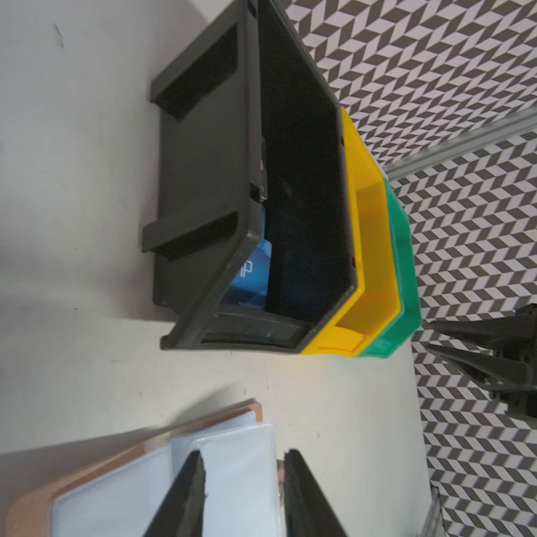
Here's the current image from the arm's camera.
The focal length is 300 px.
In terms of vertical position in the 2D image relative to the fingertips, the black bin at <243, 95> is further up.
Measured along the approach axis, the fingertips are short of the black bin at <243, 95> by 9.4 centimeters.
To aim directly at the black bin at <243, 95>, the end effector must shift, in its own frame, up.
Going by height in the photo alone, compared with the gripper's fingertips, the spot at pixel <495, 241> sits higher.
